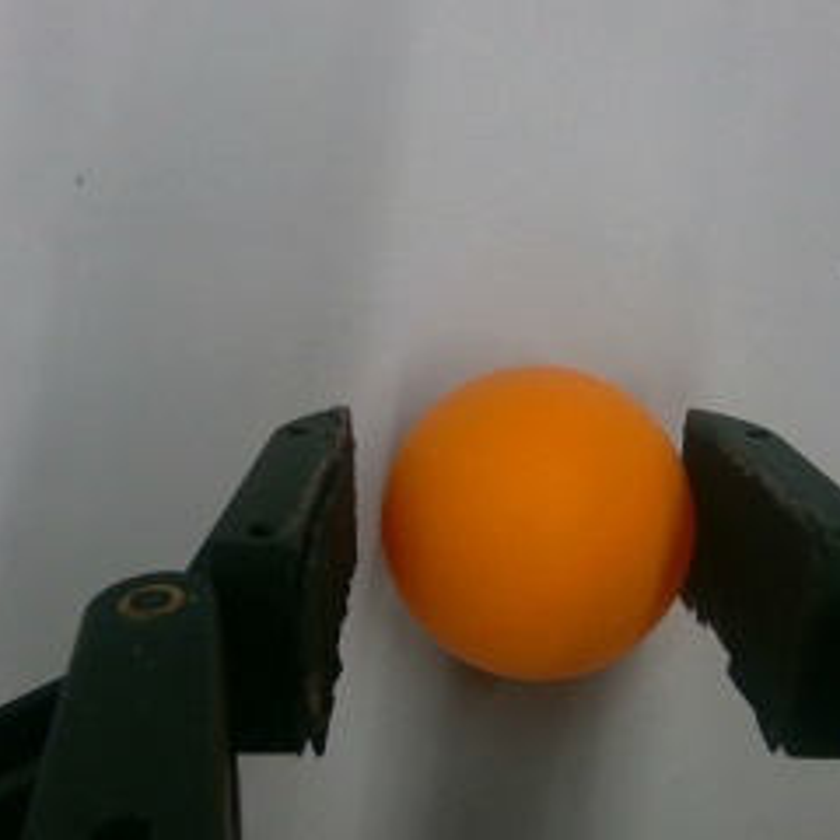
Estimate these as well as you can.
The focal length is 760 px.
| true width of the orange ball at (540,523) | 34 millimetres |
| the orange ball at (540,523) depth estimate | 75 millimetres |
